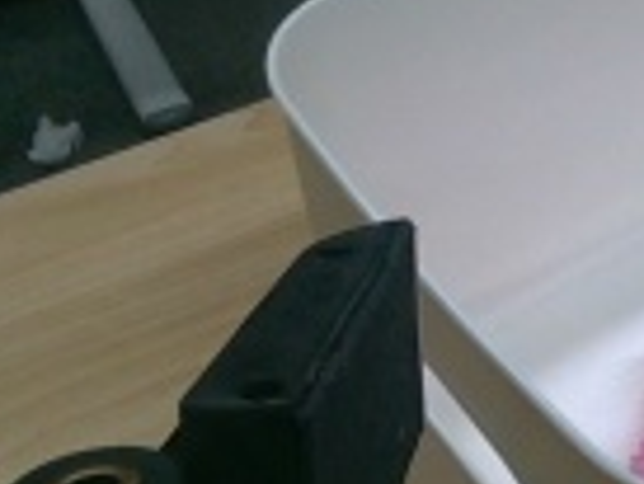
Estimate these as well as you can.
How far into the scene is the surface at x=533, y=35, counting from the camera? 30.9 centimetres, roughly.
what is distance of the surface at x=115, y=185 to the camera Around 44.8 centimetres.
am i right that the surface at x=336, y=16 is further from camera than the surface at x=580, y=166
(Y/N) N
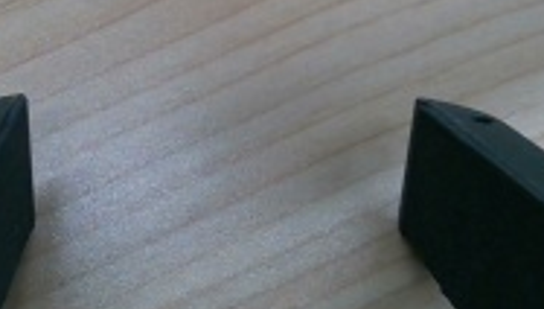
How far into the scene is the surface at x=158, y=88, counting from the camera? 11.9 centimetres, roughly.
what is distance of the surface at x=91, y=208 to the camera Around 10.7 centimetres.
